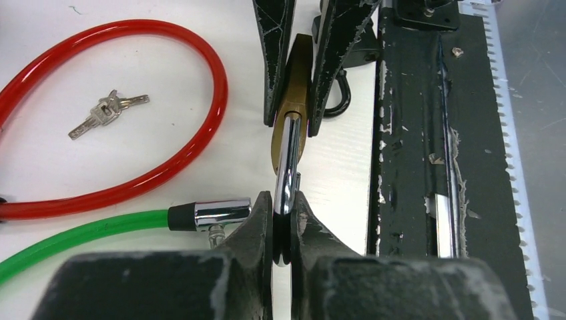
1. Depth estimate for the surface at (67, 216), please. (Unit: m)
0.211 metres
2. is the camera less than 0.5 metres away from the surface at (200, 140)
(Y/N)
Y
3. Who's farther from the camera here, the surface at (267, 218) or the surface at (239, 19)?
the surface at (239, 19)
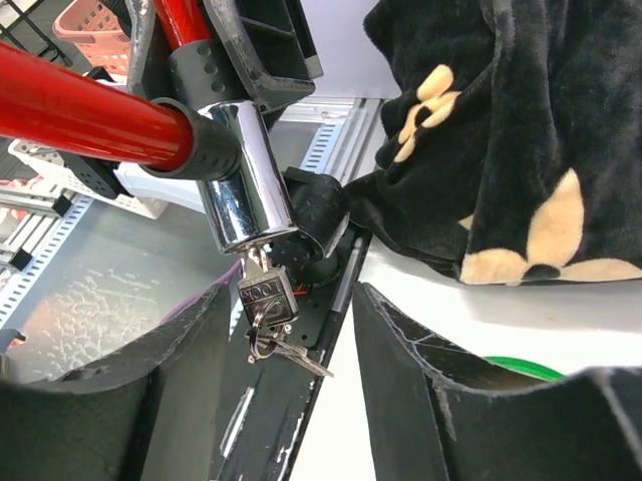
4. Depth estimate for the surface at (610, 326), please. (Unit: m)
0.430 metres
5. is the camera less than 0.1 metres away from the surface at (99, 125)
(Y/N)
Y
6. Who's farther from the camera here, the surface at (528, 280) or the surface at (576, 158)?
the surface at (528, 280)
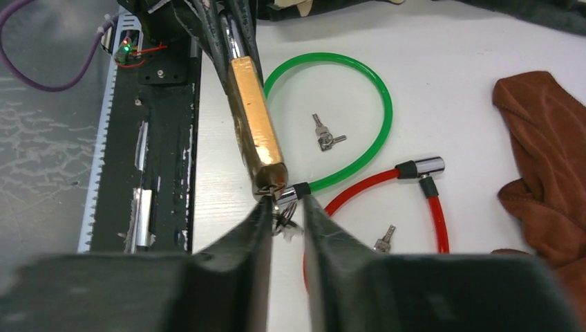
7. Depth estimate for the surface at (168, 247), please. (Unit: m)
0.357 metres
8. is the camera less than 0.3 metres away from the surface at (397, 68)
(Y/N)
N
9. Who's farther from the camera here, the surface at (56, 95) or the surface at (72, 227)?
the surface at (56, 95)
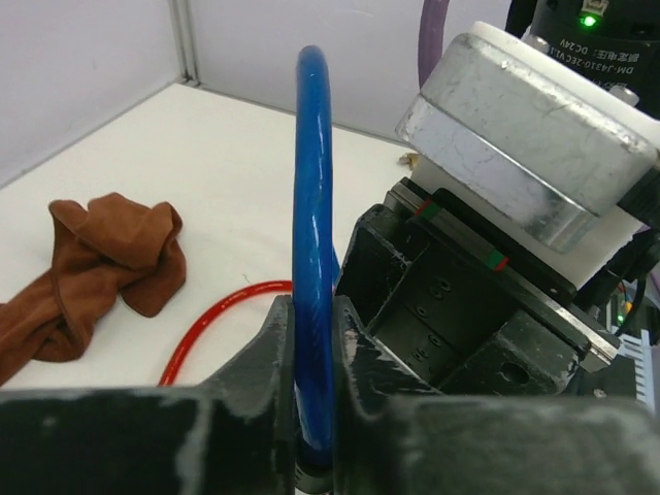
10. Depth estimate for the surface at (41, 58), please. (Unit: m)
0.640 metres
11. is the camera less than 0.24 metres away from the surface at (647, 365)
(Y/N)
N
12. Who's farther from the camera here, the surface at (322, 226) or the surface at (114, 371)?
the surface at (114, 371)
